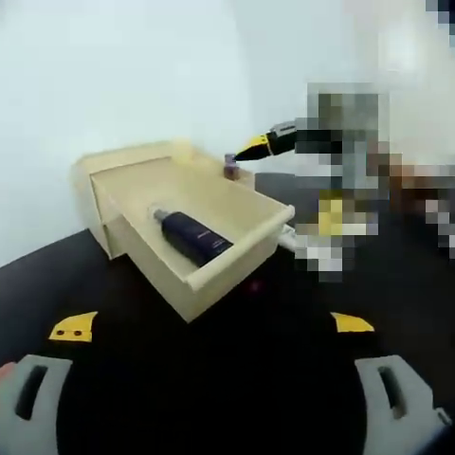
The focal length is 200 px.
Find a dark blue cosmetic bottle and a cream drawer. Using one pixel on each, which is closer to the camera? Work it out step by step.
Dark blue cosmetic bottle: at (191, 237), depth ~ 17.8 cm
Cream drawer: at (236, 258), depth ~ 12.8 cm
Comparison: 12.8 < 17.8
Closer to the camera: cream drawer
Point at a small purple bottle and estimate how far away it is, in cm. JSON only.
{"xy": [232, 169], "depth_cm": 42.8}
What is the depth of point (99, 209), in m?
0.23
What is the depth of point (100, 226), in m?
0.24
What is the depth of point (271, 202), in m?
0.19
